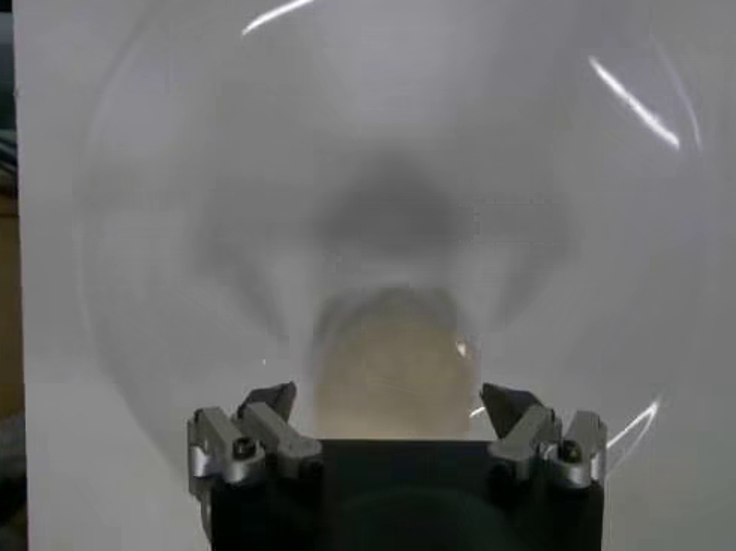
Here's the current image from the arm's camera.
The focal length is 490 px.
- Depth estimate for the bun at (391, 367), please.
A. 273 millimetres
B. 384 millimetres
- A. 273 millimetres
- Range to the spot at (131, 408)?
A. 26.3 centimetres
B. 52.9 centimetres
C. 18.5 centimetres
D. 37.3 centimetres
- A. 26.3 centimetres
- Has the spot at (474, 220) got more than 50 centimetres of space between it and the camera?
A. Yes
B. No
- B. No
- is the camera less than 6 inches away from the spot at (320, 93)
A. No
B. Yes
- A. No
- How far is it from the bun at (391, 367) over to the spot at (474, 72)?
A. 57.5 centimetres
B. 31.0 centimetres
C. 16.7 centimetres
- C. 16.7 centimetres
